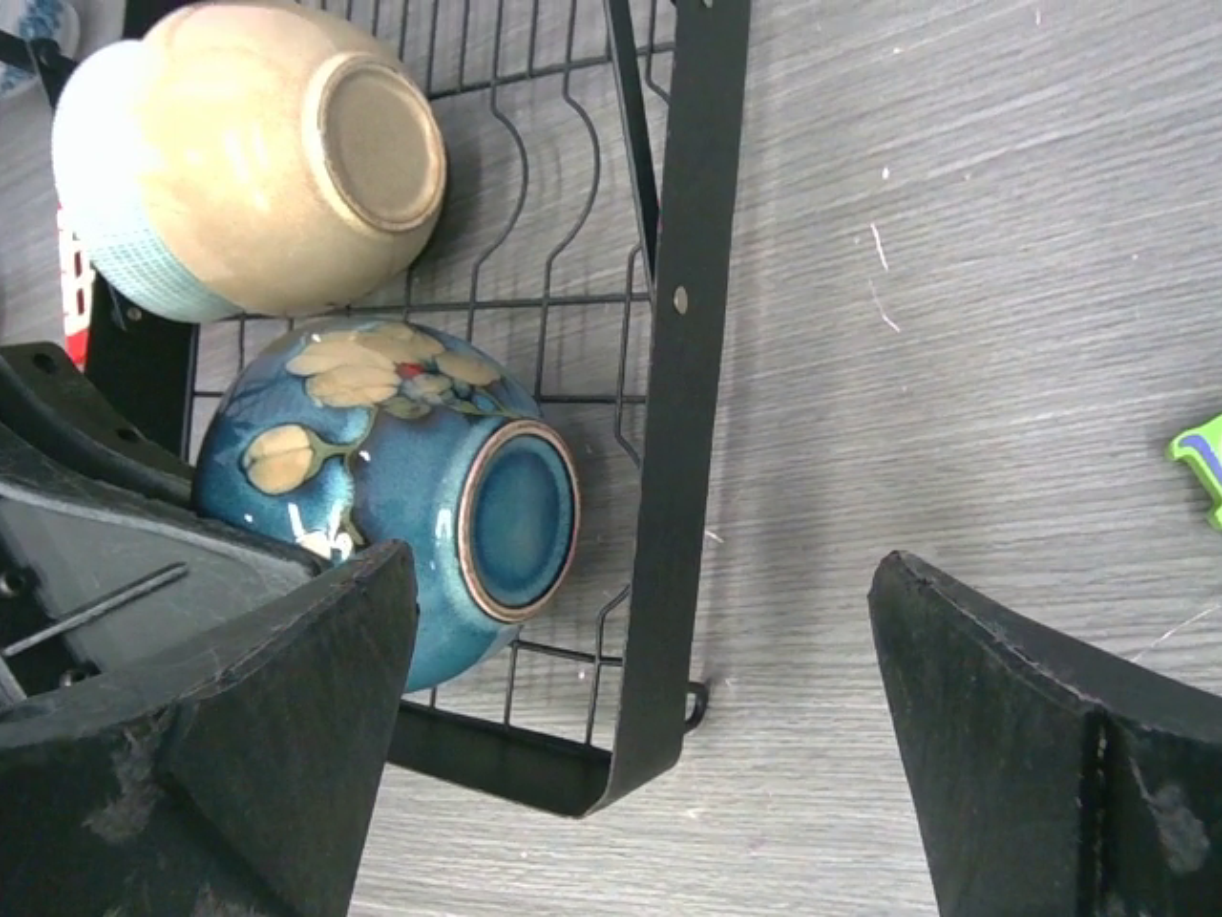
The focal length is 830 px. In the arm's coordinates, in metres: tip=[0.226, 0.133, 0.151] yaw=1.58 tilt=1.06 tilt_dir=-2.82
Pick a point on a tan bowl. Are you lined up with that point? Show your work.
Tan bowl: pixel (289, 128)
Where the gripper would land if it went straight down: (855, 564)
Gap right in the image ~ -0.156 m
Gap up in the image ~ 0.143 m
Image right, in the arm's axes = (cos(yaw), sin(yaw)) = (cos(1.58), sin(1.58)) = (-0.009, 1.000)
Image up, in the arm's axes = (-sin(yaw), cos(yaw)) = (-1.000, -0.009)
Move = gap right * image right + gap up * image up = -0.156 * (-0.009, 1.000) + 0.143 * (-1.000, -0.009) = (-0.142, -0.157) m
Target = tip + move = (0.226, 0.133) + (-0.142, -0.157) = (0.084, -0.024) m
Distance to move = sqrt((-0.142)**2 + (-0.157)**2) = 0.212 m
Lined up (within 0.02 m)? 0.212 >= 0.02, so no
